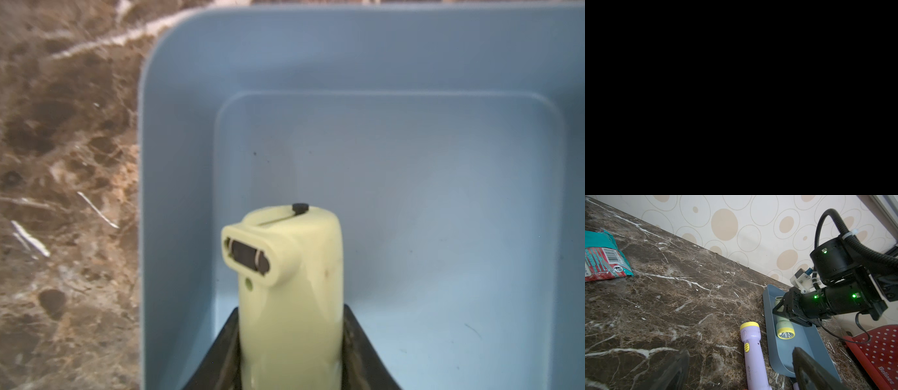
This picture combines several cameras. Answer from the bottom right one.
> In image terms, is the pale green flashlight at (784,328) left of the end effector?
no
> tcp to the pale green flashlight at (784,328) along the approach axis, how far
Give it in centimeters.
15.7 cm
